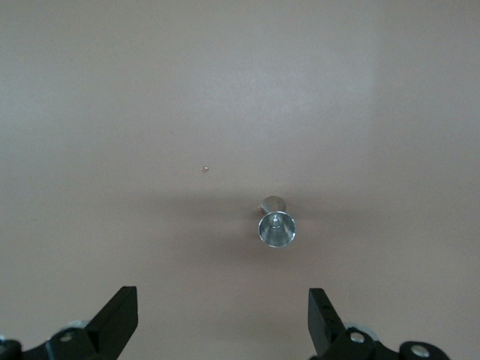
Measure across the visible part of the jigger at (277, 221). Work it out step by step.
Physical size ≈ 4.4 cm
Edges: (259, 221), (294, 221)
Apparent size = 294 - 259 = 35 px
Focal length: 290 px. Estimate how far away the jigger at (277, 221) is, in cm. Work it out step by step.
Depth = focal length · physical size / apparent size = 290 · 4.4 / 35 = 36.5 cm
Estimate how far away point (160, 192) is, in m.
0.486
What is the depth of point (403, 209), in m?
0.467
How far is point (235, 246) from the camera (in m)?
0.492
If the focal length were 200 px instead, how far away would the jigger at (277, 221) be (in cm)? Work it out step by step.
Depth = focal length · physical size / apparent size = 200 · 4.4 / 35 = 25.1 cm
